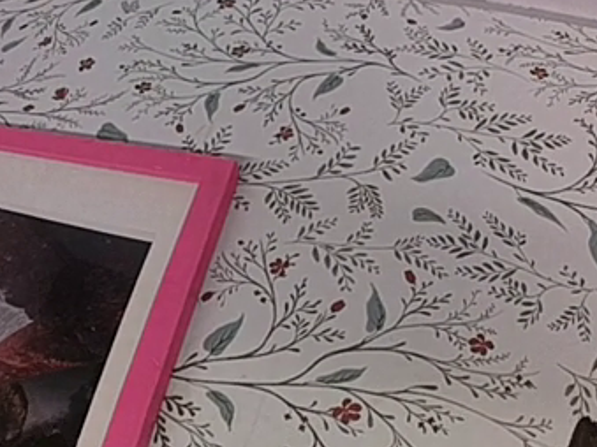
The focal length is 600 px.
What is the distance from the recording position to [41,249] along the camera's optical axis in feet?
1.33

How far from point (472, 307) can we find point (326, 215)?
11.7 cm

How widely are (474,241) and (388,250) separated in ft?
0.19

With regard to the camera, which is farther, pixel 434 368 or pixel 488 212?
pixel 488 212

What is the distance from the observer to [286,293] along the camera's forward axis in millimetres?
383

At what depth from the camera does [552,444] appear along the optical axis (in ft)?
1.03

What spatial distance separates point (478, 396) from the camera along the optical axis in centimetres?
33.5

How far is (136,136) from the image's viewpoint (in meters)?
0.47

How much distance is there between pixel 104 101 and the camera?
0.49 metres

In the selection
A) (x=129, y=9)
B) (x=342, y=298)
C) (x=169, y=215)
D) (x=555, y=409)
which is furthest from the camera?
(x=129, y=9)

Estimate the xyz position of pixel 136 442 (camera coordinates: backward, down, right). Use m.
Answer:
(-0.321, 0.126, -0.092)

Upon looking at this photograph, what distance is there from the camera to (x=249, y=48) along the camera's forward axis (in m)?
0.51

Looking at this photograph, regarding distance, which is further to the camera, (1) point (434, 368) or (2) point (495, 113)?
(2) point (495, 113)

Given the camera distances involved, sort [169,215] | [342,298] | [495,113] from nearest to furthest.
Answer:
1. [342,298]
2. [169,215]
3. [495,113]

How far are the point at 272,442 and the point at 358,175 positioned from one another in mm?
196

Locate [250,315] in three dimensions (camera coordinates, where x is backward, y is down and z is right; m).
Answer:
(-0.377, 0.059, -0.030)

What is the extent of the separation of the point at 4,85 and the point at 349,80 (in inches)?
12.83

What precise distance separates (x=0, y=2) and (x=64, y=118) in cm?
24.1

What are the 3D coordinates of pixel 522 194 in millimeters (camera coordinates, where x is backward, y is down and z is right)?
(-406, -19, 158)

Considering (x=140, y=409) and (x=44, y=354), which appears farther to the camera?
(x=44, y=354)

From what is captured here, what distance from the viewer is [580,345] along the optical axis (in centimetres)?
34.4

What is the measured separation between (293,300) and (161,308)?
8.3cm

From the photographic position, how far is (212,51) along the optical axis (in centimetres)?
51.1
